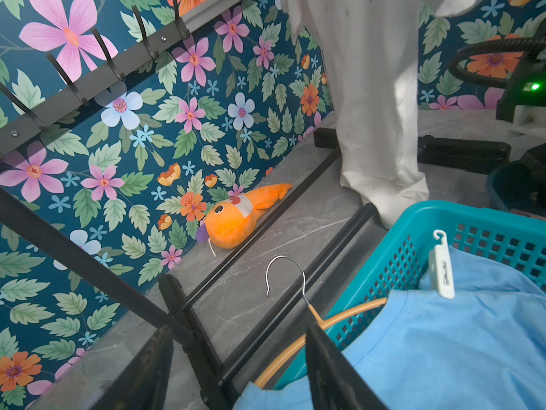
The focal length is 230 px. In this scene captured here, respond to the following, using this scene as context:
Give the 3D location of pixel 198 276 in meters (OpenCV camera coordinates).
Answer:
(-0.172, 0.152, 0.503)

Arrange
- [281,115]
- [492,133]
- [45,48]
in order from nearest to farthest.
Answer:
1. [45,48]
2. [492,133]
3. [281,115]

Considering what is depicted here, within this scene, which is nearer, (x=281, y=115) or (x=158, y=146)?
(x=158, y=146)

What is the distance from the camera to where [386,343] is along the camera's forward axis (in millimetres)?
246

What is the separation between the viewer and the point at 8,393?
0.401 m

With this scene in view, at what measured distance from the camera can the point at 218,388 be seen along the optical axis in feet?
1.007

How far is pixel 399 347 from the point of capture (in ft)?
0.804

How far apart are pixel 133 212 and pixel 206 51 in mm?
382

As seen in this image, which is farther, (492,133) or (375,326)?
(492,133)

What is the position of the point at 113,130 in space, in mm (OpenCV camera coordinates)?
(-322, -141, 422)

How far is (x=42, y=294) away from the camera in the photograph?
0.404 metres

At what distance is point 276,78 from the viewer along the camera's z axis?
2.160 ft

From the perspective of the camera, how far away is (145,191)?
0.492 meters

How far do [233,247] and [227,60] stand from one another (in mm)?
421

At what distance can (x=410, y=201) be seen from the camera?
0.433 meters

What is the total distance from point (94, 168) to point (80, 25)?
22.8 cm

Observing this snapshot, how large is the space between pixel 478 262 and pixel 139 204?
1.889 ft
